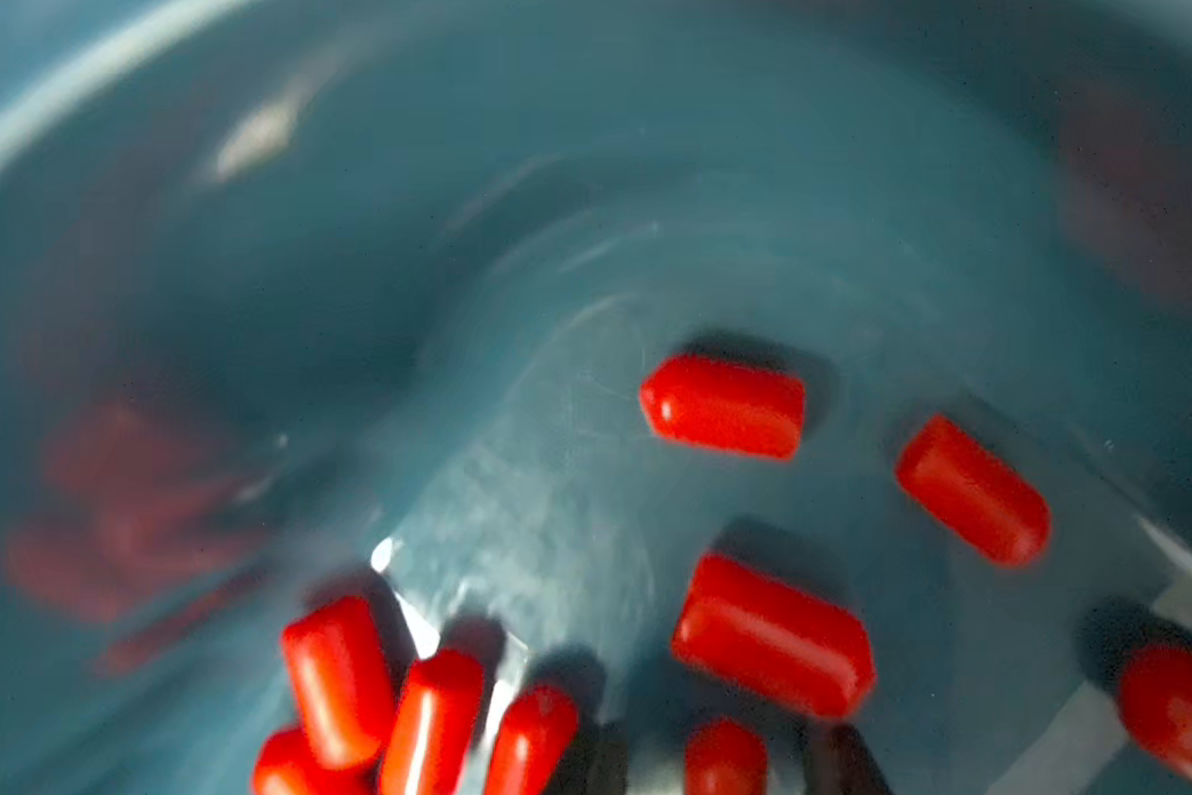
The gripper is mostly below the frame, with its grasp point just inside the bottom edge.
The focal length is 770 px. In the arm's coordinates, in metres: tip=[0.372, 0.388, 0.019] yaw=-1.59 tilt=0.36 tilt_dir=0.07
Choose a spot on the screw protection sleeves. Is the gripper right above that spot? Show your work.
Screw protection sleeves: at (776, 635)
Where the gripper would land: (708, 781)
Offset right in the image ~ 0.009 m
Offset up in the image ~ 0.018 m
Image right, in the arm's axes = (cos(yaw), sin(yaw)) = (cos(-1.59), sin(-1.59)) = (-0.019, -1.000)
Image up, in the arm's axes = (-sin(yaw), cos(yaw)) = (1.000, -0.019)
Move = offset right * image right + offset up * image up = 0.009 * (-0.019, -1.000) + 0.018 * (1.000, -0.019) = (0.018, -0.009) m
New position = tip + move = (0.372, 0.388) + (0.018, -0.009) = (0.390, 0.379) m
Length of the move = sqrt(0.018**2 + (-0.009)**2) = 0.02012 m
Lined up (within 0.02 m)? 0.02012 >= 0.02, so no
